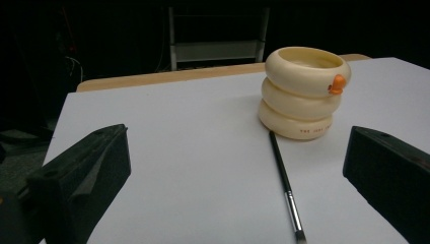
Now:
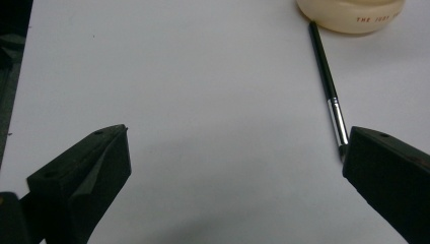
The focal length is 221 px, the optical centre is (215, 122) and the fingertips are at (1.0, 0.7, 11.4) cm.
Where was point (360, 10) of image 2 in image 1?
[302, 125]
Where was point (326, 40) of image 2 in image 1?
[281, 144]
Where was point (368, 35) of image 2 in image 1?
[313, 140]
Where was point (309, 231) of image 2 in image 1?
out of view
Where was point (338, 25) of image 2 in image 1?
[289, 134]
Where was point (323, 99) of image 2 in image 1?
[281, 191]
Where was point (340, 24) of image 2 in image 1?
[290, 133]
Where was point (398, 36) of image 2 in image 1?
[331, 142]
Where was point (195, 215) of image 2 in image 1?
out of view
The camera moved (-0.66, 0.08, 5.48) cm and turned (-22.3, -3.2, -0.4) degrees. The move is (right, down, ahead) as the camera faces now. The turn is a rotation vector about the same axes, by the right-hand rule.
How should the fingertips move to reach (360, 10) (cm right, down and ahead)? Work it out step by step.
In image 1: (302, 125)
Lens distortion: small
Without the rotation = (302, 125) rotated by (22.3, 3.2, 0.4) degrees = (324, 34)
Disparity in x = 324 - 360 = -36 px
Pixels from centre = 324 - 215 = 109 px
Depth = (focal length * move right - pixels from centre * move ahead) / disparity = (221 * (-0.66) - 109 * 5.48) / (-36) = (-145.86 - 597.32) / (-36) = -743.18 / (-36) = 20.6 cm
Right of the camera: about 13.7 cm
Down from the camera: about -10.5 cm
Offset = (right, down, depth) - fingertips = (13.7, -10.5, 20.6) - (1.0, 0.7, 11.4) = (12.7, -11.2, 9.2) cm
Would the fingertips close on that exact spot? no
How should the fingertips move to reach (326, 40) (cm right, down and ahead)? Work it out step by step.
In image 1: (281, 144)
Lens distortion: small
Without the rotation = (281, 144) rotated by (22.3, 3.2, 0.4) degrees = (298, 56)
Disparity in x = 298 - 326 = -28 px
Pixels from centre = 298 - 215 = 83 px
Depth = (focal length * move right - pixels from centre * move ahead) / disparity = (221 * (-0.66) - 83 * 5.48) / (-28) = (-145.86 - 454.84) / (-28) = -600.7 / (-28) = 21.5 cm
Right of the camera: about 10.9 cm
Down from the camera: about -8.1 cm
Offset = (right, down, depth) - fingertips = (10.9, -8.1, 21.5) - (1.0, 0.7, 11.4) = (9.9, -8.8, 10.1) cm
Would the fingertips close on that exact spot? no
